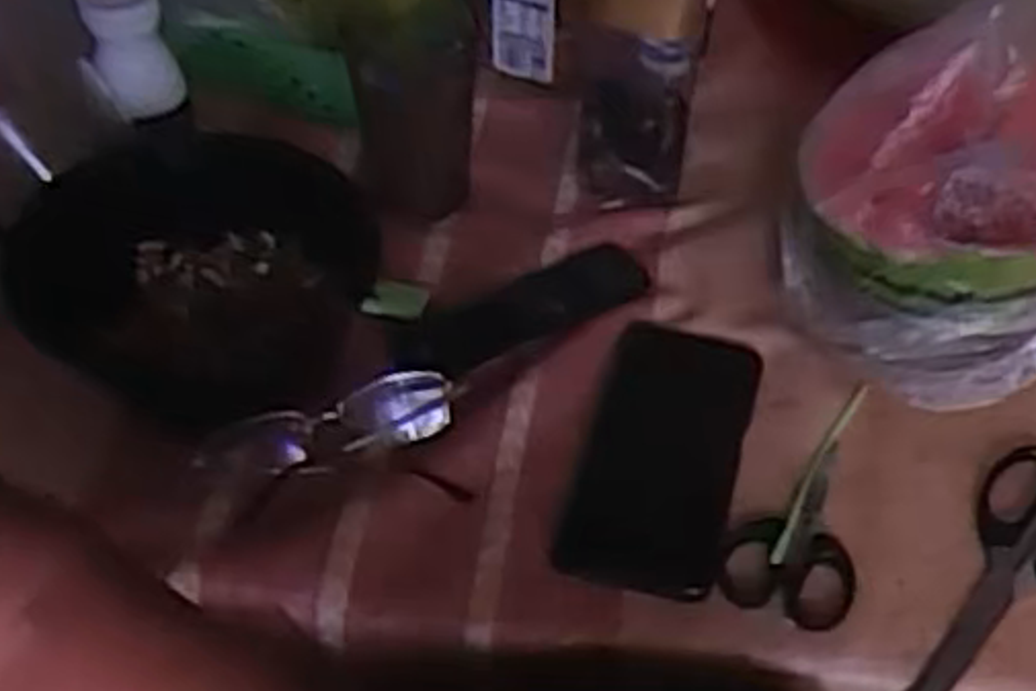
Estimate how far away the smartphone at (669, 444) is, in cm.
67.2
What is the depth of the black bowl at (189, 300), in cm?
67.0
